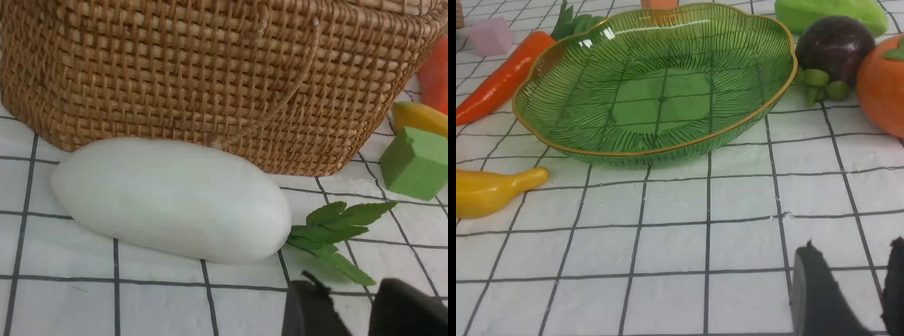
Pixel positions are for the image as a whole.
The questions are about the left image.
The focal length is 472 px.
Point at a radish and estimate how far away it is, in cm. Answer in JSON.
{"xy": [171, 199], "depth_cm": 22.5}
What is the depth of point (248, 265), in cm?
25.8
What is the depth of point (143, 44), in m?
0.238
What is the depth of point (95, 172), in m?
0.232
